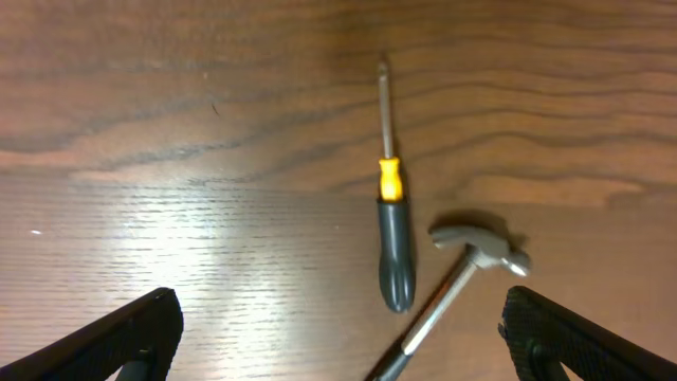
**Question:** Please find the distance between the hammer located at (488, 254) and the gripper's fingertips. I need it in millimeters. Answer in a sentence.
**Answer:** The hammer located at (488, 254) lies roughly 148 mm from the fingertips.

**Question:** How far must the arm move sideways so the gripper is aligned with the screwdriver located at (396, 264) in millimeters? Answer in a sentence.
**Answer:** The off-center distance of the screwdriver located at (396, 264) from the gripper centerline is 36 mm to the right.

**Question:** Robot self-check: advance 60 mm in gripper direction; still short of the screwdriver located at (396, 264)?
**Answer:** Yes.

